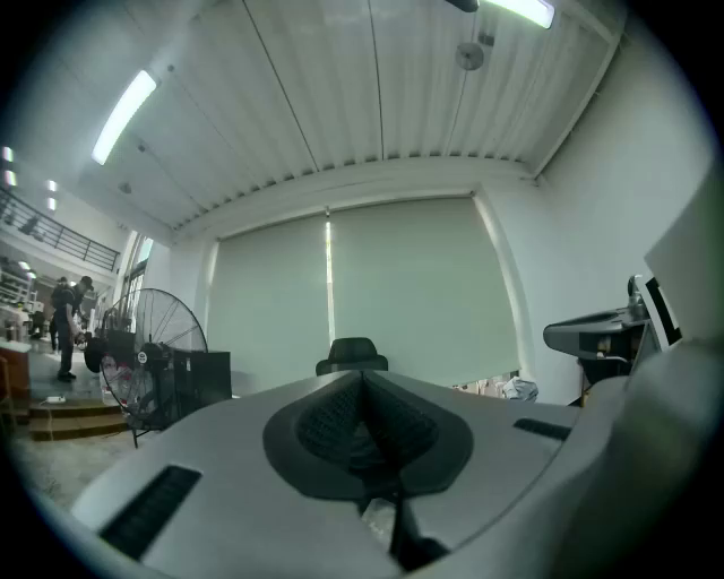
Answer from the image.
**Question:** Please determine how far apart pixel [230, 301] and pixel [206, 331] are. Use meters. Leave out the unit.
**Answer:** 0.621

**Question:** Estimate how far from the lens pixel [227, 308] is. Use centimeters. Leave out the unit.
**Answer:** 190.7

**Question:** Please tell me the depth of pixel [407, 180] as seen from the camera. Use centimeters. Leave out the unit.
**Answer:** 178.2

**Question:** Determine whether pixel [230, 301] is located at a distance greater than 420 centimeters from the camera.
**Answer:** no

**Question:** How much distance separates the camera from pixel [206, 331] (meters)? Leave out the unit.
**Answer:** 1.861

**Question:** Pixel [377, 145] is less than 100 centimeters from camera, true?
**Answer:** no

